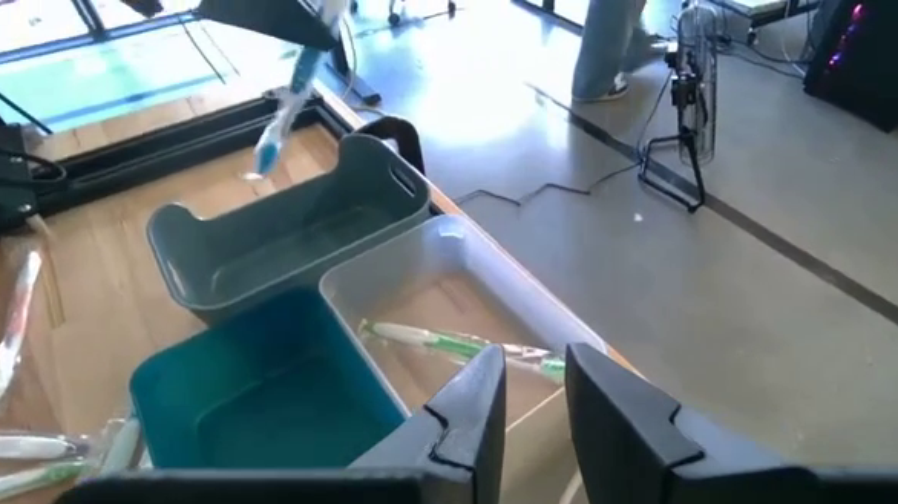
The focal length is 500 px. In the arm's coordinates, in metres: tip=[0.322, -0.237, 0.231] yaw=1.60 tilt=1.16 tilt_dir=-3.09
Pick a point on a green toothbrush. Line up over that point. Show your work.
Green toothbrush: pixel (454, 343)
Where the gripper would land: below the image
Offset right in the image ≈ -0.051 m
Offset up in the image ≈ 0.167 m
Image right, in the arm's axes = (cos(yaw), sin(yaw)) = (cos(1.60), sin(1.60)) = (-0.029, 1.000)
Image up, in the arm's axes = (-sin(yaw), cos(yaw)) = (-1.000, -0.029)
Move = offset right * image right + offset up * image up = -0.051 * (-0.029, 1.000) + 0.167 * (-1.000, -0.029) = (-0.166, -0.056) m
New position = tip + move = (0.322, -0.237) + (-0.166, -0.056) = (0.156, -0.293) m
Length of the move = sqrt((-0.166)^2 + (-0.056)^2) = 0.175 m
Lined up before moving (within 0.02 m)? 0.175 >= 0.02, so no
